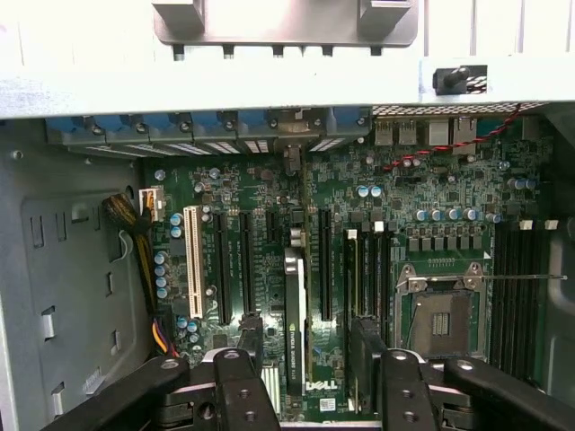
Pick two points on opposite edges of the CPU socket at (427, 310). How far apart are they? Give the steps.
Actual size ≈ 7.8 cm
Opposite edges: (393, 311), (485, 309)
Size in pixels = √((485 - 393)² + (311 - 309)²) = 92 px
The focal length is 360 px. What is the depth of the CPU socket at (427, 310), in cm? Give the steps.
Depth = focal length × actual size / size in pixels = 360 × 7.8 / 92 = 30.5 cm
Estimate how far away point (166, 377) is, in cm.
9.1
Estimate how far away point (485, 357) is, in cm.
29.6
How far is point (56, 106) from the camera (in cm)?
12.0
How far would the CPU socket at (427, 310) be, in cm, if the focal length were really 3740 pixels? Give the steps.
Depth = focal length × actual size / size in pixels = 3740 × 7.8 / 92 = 317.1 cm
